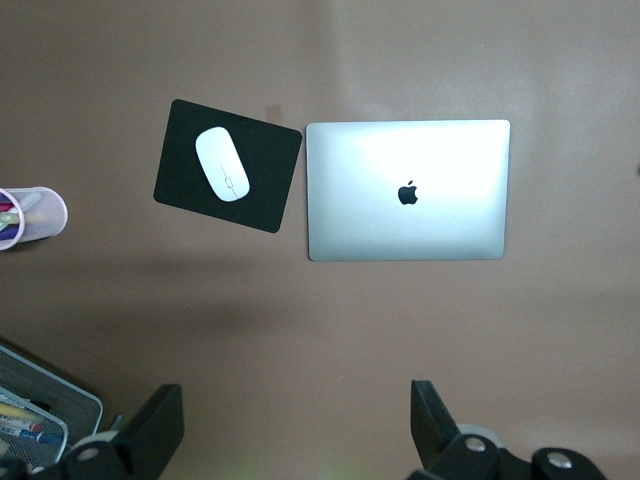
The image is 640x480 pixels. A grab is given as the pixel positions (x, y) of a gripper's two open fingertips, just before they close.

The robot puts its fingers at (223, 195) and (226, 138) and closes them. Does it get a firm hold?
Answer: No

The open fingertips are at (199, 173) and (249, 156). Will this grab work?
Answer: Yes

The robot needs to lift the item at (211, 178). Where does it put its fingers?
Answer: [[202, 173], [246, 155]]

